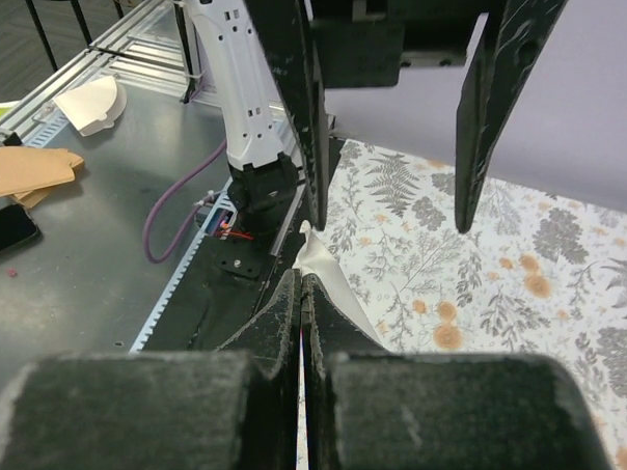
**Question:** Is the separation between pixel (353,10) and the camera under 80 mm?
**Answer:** no

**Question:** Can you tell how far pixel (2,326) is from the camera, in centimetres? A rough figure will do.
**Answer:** approx. 51 cm

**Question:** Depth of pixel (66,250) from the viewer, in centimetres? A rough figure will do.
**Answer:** approx. 59 cm

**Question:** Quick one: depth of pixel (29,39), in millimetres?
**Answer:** approx. 2304 mm

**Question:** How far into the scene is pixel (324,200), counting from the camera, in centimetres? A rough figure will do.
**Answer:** approx. 20 cm

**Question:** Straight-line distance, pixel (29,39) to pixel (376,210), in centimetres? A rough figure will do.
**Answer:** approx. 262 cm

